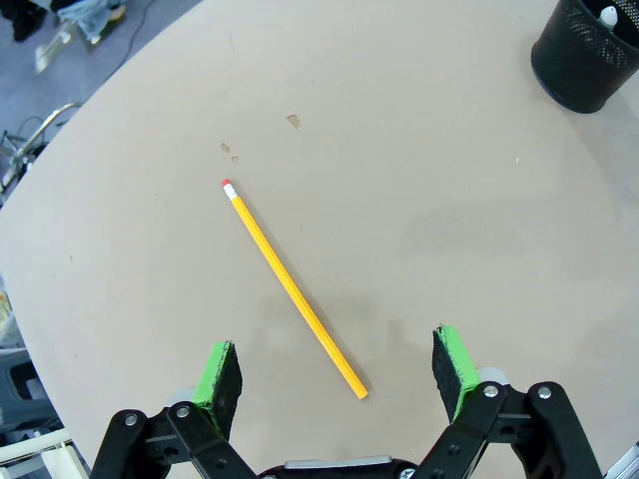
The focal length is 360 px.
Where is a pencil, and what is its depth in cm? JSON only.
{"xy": [292, 287], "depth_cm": 24.6}
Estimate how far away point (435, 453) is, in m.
0.072
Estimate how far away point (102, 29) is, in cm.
135.8
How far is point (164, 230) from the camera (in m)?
0.273
